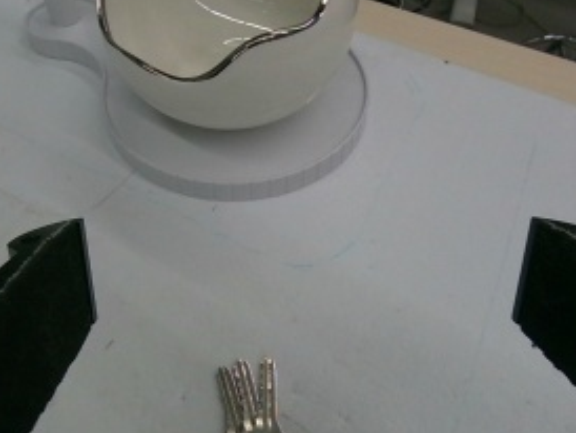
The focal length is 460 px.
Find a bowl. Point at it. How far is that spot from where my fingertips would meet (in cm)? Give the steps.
Where the fingertips would meet: pixel (289, 253), depth ≈ 11.2 cm
Bowl: pixel (228, 34), depth ≈ 28.9 cm
Ahead = object depth − fingertip depth = 28.9 − 11.2 = 17.7 cm
Right of the fingertips ≈ -2.5 cm
Down from the fingertips ≈ -12.6 cm
Total distance = √(ahead² + right² + down²) = √(17.7² + (-2.5)² + (-12.6)²) = 21.9 cm
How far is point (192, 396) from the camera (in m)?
0.20
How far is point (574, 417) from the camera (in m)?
0.19
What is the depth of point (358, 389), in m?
0.20
